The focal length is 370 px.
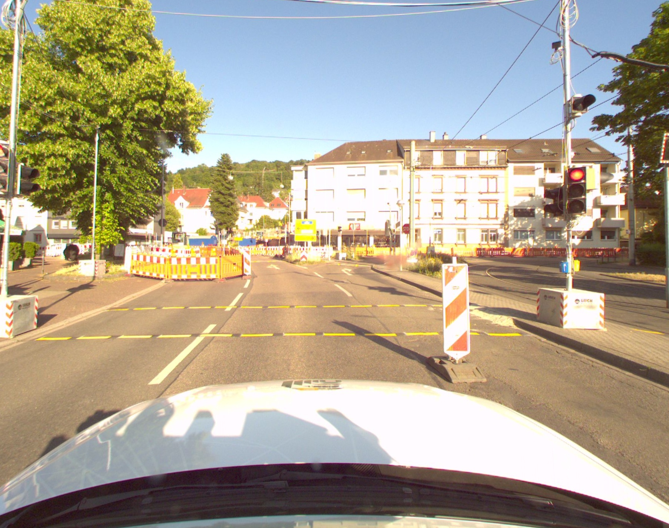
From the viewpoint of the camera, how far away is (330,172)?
49.1m

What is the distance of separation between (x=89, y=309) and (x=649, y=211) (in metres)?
71.4

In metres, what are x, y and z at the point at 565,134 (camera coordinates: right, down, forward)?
(4.15, -2.33, 6.84)

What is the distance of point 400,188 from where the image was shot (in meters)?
47.9

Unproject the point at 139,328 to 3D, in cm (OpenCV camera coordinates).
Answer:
(-366, 119, 667)

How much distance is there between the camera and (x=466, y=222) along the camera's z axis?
48.3 meters

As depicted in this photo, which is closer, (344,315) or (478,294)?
(344,315)

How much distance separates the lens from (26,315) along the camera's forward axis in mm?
6187

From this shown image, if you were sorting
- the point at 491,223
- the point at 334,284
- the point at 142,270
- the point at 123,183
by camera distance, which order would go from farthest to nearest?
the point at 491,223
the point at 142,270
the point at 123,183
the point at 334,284

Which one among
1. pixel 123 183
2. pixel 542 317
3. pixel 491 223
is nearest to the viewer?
pixel 542 317

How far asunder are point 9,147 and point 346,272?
1521 cm

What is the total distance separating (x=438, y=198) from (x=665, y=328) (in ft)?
138

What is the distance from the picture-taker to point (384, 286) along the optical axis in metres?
13.1

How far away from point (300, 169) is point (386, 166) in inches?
461

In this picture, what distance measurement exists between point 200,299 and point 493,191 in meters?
45.9

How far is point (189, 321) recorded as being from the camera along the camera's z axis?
23.8 ft

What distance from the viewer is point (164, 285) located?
13614 millimetres

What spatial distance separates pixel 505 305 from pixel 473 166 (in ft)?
142

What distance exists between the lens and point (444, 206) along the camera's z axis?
48143 mm

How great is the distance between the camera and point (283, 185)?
43.0m

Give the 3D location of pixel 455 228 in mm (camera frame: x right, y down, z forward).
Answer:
(15387, -4605, 48245)

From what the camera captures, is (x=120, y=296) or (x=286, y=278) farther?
(x=286, y=278)

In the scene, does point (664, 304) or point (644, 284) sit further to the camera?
point (644, 284)
